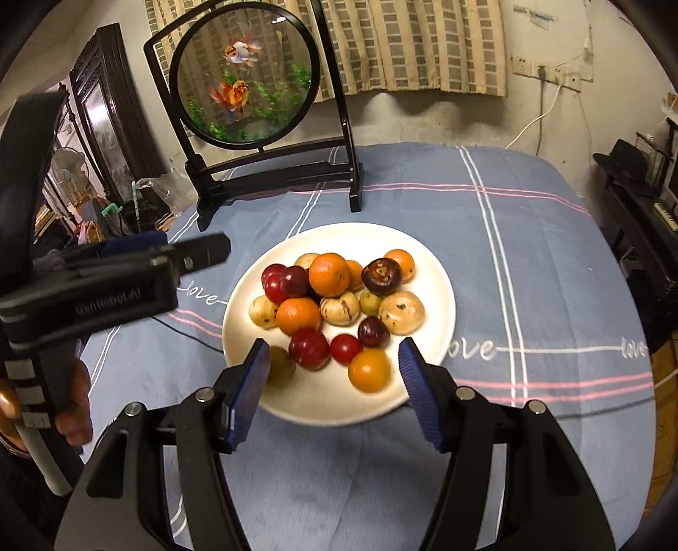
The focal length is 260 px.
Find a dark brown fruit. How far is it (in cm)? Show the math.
Location: (381, 275)
Endpoints: (367, 288), (399, 265)
Size in the image = sqrt((399 - 367)^2 + (288 - 265)^2) = 39 px
Physical size: about 3.9 cm
Distance from the camera = focal length * physical size / size in the image = 260 * 3.9 / 39 = 26.0 cm
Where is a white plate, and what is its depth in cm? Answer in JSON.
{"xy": [334, 409], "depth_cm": 21.3}
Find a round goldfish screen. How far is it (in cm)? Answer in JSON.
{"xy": [248, 72], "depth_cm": 32.2}
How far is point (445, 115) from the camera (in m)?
0.817
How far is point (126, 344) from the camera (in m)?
0.325
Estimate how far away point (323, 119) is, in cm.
95.2
